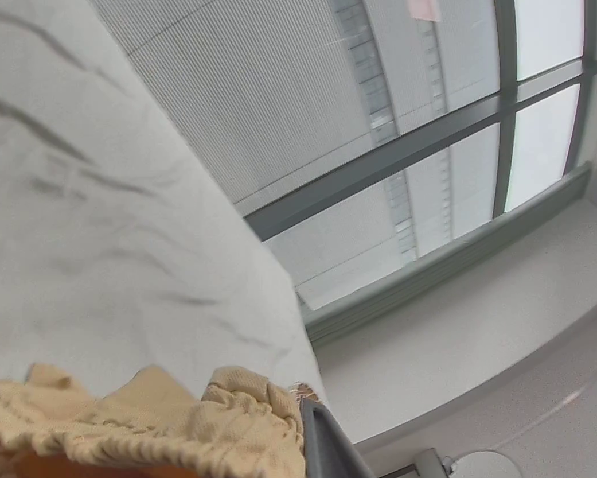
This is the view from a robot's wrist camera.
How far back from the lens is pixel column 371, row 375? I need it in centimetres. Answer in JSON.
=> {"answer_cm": 195.5}
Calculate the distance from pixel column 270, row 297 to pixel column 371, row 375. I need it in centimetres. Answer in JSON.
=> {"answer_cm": 128.4}
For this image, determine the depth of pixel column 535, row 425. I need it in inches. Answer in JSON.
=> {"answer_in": 69.9}
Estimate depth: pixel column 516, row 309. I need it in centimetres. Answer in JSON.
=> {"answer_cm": 181.7}
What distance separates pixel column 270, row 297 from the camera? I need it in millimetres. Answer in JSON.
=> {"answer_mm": 1111}
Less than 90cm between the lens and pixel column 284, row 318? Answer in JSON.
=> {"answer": false}
